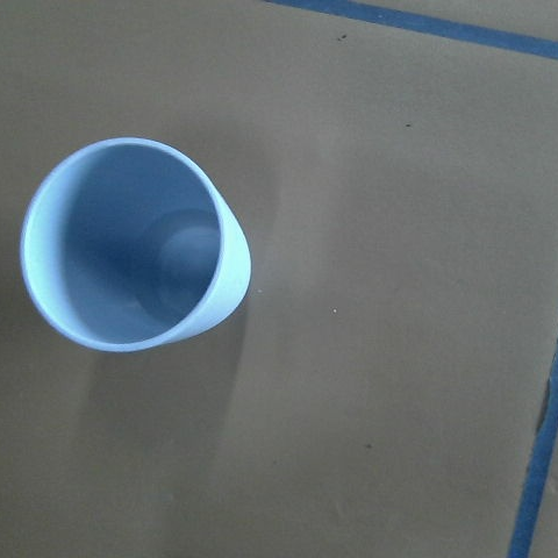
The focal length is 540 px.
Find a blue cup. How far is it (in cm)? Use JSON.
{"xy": [136, 258], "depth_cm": 28.8}
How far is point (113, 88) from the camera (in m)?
0.317
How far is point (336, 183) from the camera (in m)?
0.300
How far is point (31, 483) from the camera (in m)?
0.298
